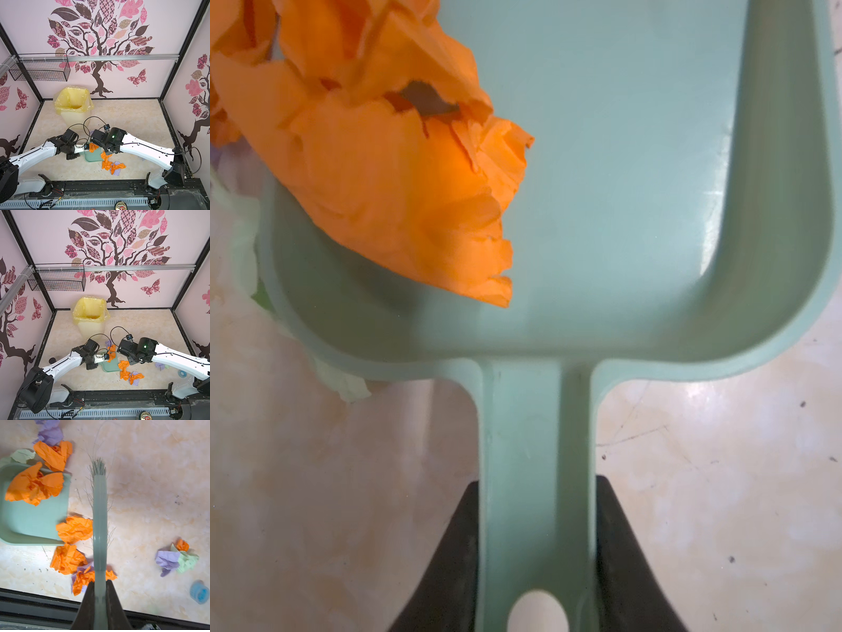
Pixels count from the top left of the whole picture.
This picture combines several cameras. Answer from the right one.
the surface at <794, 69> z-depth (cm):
9
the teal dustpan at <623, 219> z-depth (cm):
11
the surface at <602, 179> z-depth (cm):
11
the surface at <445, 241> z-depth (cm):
8
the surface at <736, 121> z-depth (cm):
10
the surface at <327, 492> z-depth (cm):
14
